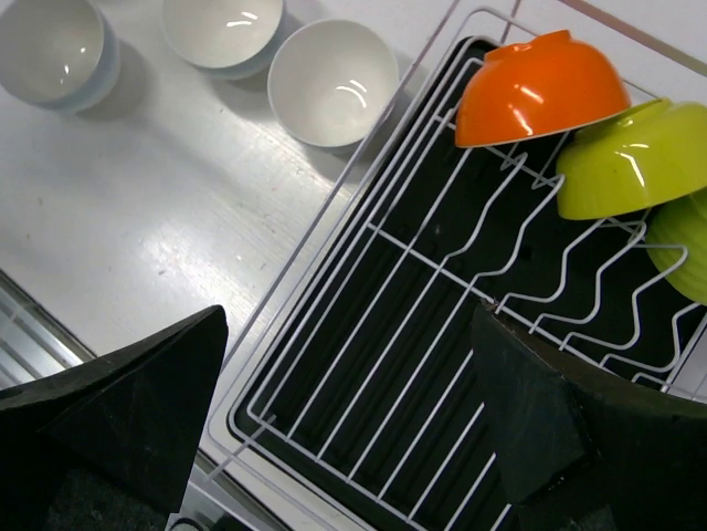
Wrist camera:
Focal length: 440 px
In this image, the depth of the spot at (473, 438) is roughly 0.352 m.
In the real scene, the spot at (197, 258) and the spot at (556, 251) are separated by 0.341 m, point to point.
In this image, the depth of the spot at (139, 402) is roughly 0.093 m.
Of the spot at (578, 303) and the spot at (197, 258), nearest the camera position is the spot at (578, 303).
